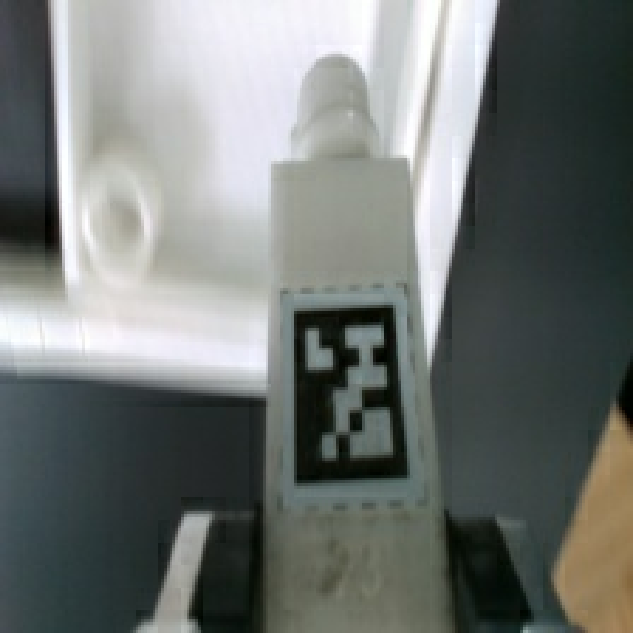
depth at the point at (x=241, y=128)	231 millimeters
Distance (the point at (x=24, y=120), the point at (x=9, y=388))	91 millimeters
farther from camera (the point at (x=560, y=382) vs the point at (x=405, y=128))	The point at (x=560, y=382)
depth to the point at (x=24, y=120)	223 millimeters
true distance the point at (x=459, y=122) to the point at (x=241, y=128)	108 millimeters
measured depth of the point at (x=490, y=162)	247 millimeters
